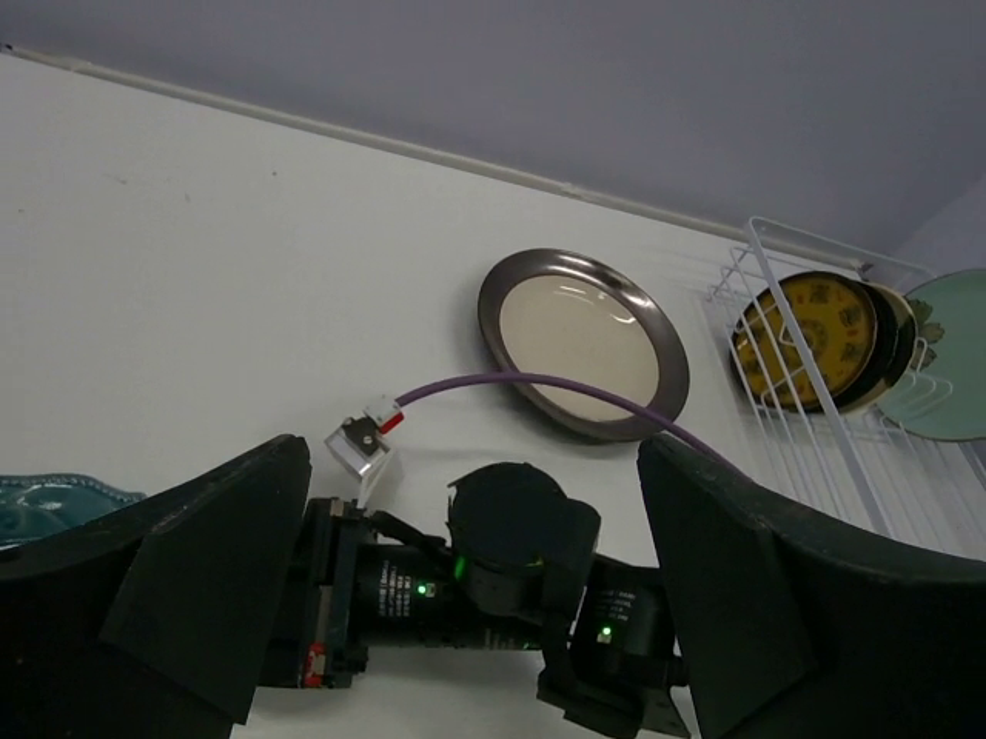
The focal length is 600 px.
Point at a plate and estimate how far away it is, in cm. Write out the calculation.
Location: (946, 304)
Edge pixels: (931, 282), (931, 438)
Apparent span = 438 - 282 = 156 px
True span ≈ 18.6 cm
Depth = focal length * true span / apparent span = 600 * 18.6 / 156 = 71.5 cm
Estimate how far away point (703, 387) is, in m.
0.636
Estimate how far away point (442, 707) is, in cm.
37.2
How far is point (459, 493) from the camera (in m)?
0.288
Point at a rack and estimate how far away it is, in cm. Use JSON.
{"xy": [857, 468], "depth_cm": 50.5}
